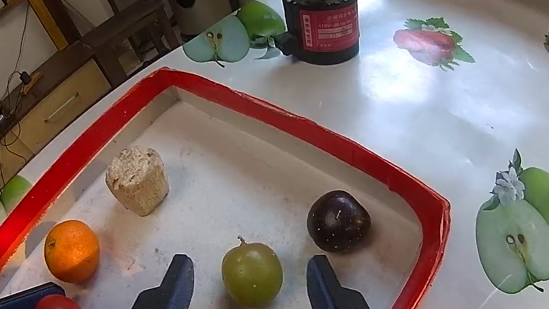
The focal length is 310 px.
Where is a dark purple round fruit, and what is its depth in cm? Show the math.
Pixel: (338, 221)
Opposite edges: (315, 243), (359, 203)
Apparent size = √((359 − 315)² + (243 − 203)²) = 59 px
Real size ≈ 2.6 cm
Depth = focal length × real size ÷ apparent size = 310 × 2.6 ÷ 59 = 13.7 cm
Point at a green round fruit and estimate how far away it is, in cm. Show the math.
Pixel: (252, 273)
Opposite edges: (221, 265), (282, 283)
Apparent size = √((282 − 221)² + (283 − 265)²) = 64 px
Real size ≈ 2.7 cm
Depth = focal length × real size ÷ apparent size = 310 × 2.7 ÷ 64 = 13.1 cm
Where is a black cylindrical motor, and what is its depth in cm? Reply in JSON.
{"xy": [320, 28], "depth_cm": 19.8}
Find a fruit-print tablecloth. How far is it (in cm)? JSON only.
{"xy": [442, 97], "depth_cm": 18.0}
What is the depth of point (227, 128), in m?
0.20
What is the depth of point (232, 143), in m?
0.19
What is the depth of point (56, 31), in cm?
144.1
